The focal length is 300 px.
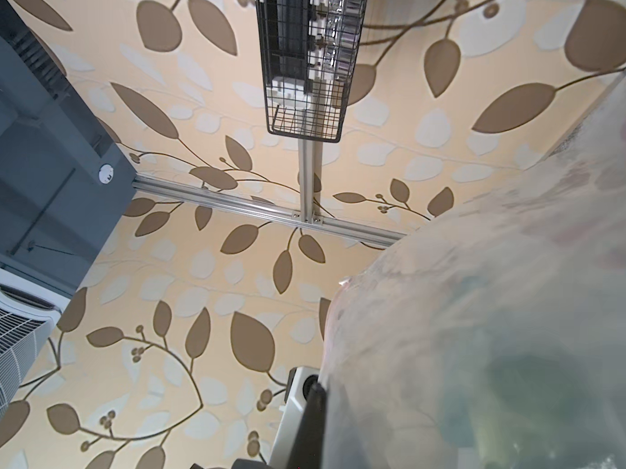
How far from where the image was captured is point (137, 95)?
64.9 cm

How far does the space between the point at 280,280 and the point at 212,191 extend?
32.9cm

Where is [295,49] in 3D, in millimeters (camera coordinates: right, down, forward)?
(-16, -170, 296)

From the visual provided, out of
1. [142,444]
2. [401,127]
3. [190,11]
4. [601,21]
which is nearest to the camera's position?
[601,21]

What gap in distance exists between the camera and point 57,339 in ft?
2.51

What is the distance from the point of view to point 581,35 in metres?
0.36

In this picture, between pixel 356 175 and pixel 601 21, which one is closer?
pixel 601 21

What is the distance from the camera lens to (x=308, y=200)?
2.612ft

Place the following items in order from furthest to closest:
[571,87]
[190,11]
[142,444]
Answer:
[142,444] → [190,11] → [571,87]

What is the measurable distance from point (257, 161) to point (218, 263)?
299 mm

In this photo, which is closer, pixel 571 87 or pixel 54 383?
pixel 571 87

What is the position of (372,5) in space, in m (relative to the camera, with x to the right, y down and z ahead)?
(0.079, -0.285, 0.397)

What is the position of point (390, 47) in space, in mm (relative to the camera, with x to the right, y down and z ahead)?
(114, -255, 434)

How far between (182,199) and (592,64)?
37.81 inches

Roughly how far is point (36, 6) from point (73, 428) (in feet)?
2.55

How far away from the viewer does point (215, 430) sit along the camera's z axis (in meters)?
0.68

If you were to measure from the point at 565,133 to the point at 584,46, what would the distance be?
132mm

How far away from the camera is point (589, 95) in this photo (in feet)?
1.36

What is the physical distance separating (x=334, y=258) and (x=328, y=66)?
0.61 m

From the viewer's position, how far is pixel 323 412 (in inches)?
3.15

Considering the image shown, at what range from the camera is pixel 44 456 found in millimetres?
660

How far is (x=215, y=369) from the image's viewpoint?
739 mm
